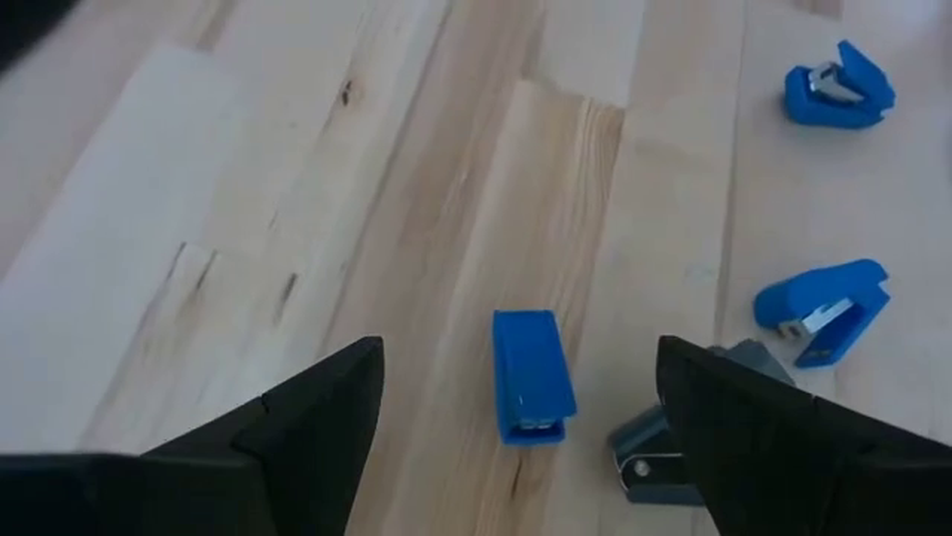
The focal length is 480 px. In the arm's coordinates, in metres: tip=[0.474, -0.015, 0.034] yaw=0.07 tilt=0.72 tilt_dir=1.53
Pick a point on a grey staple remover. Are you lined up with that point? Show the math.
Grey staple remover: pixel (653, 448)
Going straight down, the gripper lands at: (510, 371)
Error right in the image: about 0.042 m
Error up in the image: about -0.019 m
Image right, in the arm's axes = (cos(yaw), sin(yaw)) = (cos(0.07), sin(0.07)) = (0.998, 0.070)
Image up, in the arm's axes = (-sin(yaw), cos(yaw)) = (-0.070, 0.998)
Move = error right * image right + error up * image up = 0.042 * (0.998, 0.070) + (-0.019) * (-0.070, 0.998) = (0.043, -0.016) m
New position = tip + move = (0.474, -0.015) + (0.043, -0.016) = (0.517, -0.031) m
Length of the move = sqrt(0.043^2 + (-0.016)^2) = 0.046 m
Lined up (within 0.02 m)? 0.046 >= 0.02, so no
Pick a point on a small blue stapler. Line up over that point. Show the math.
Small blue stapler: pixel (531, 377)
Going straight down, the gripper lands at: (510, 371)
Error right in the image: about 0.006 m
Error up in the image: about -0.001 m
Image right, in the arm's axes = (cos(yaw), sin(yaw)) = (cos(0.07), sin(0.07)) = (0.998, 0.070)
Image up, in the arm's axes = (-sin(yaw), cos(yaw)) = (-0.070, 0.998)
Move = error right * image right + error up * image up = 0.006 * (0.998, 0.070) + (-0.001) * (-0.070, 0.998) = (0.006, -0.001) m
New position = tip + move = (0.474, -0.015) + (0.006, -0.001) = (0.480, -0.016) m
Length of the move = sqrt(0.006^2 + (-0.001)^2) = 0.006 m
Lined up before the move (within 0.02 m)? 0.006 < 0.02, so yes
